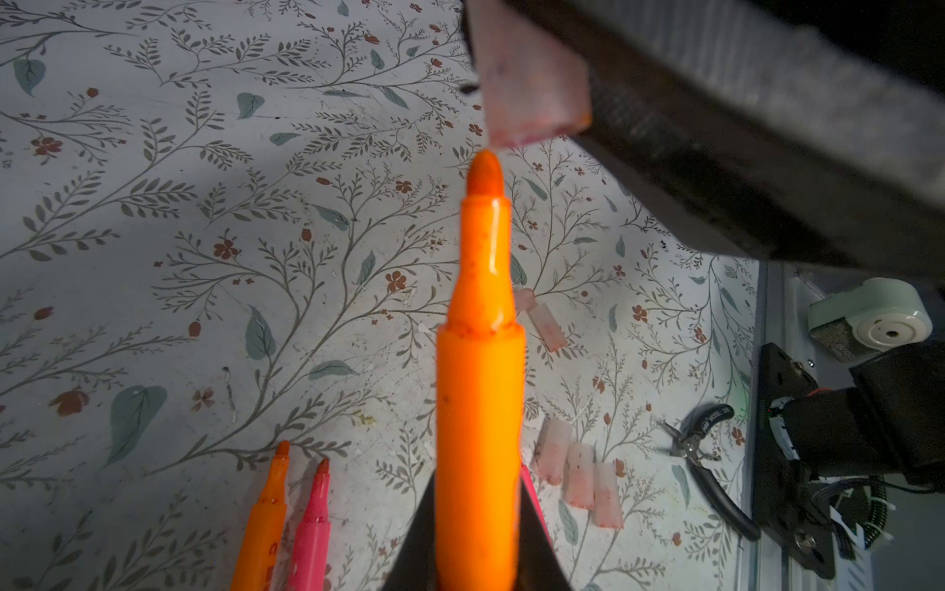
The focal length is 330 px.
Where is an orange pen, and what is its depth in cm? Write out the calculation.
Pixel: (480, 339)
Endpoints: (437, 370), (523, 371)
Span in pixels = sqrt((523 - 437)^2 + (371 - 370)^2) = 86 px
True span ≈ 1.4 cm
Depth = focal length * true span / span in pixels = 330 * 1.4 / 86 = 5.4 cm
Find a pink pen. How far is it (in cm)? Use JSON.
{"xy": [310, 552], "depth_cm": 14.9}
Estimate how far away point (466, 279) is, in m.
0.053
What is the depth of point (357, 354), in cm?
20.9
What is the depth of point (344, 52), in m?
0.340
